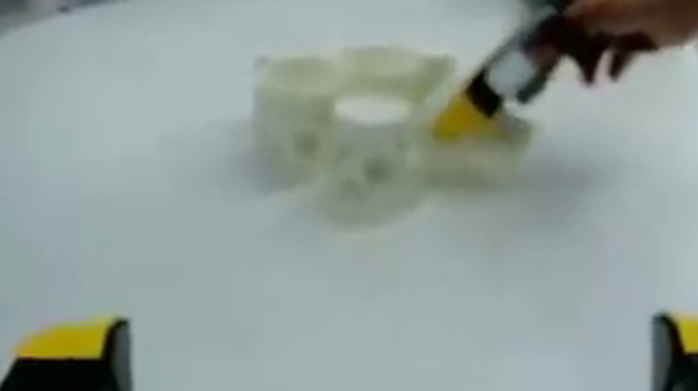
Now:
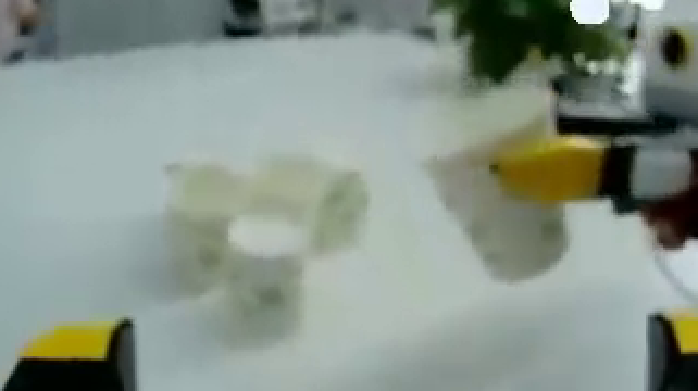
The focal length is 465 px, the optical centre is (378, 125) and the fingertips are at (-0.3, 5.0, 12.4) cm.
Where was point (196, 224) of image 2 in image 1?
[291, 109]
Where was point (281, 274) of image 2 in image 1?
[389, 145]
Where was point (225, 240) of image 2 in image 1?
[327, 115]
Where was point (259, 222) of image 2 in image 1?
[359, 99]
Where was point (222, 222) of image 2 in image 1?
[321, 102]
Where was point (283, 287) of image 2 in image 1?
[390, 161]
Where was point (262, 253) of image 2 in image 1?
[369, 121]
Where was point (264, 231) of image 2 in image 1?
[366, 103]
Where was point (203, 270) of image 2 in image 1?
[300, 157]
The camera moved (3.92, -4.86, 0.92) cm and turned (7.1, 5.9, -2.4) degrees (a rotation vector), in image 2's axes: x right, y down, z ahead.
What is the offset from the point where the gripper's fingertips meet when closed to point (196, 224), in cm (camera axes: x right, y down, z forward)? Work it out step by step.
Same point in image 1: (291, 109)
Lens distortion: too large to triangulate
Depth by eye ≈ 31.9 cm
Right of the camera ≈ -13.4 cm
Down from the camera ≈ 7.3 cm
Offset = (right, down, depth) − fingertips = (-13.4, 7.3, 31.9) − (-0.3, 5.0, 12.4) = (-13.1, 2.3, 19.5) cm
If I closed now, would that point be between the fingertips? no
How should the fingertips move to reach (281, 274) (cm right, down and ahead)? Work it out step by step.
Same point in image 1: (389, 145)
Lens distortion: too large to triangulate
Depth by eye ≈ 29.3 cm
Right of the camera ≈ -6.5 cm
Down from the camera ≈ 9.9 cm
Offset = (right, down, depth) − fingertips = (-6.5, 9.9, 29.3) − (-0.3, 5.0, 12.4) = (-6.2, 4.9, 16.9) cm
If I closed now, would that point be between the fingertips? no
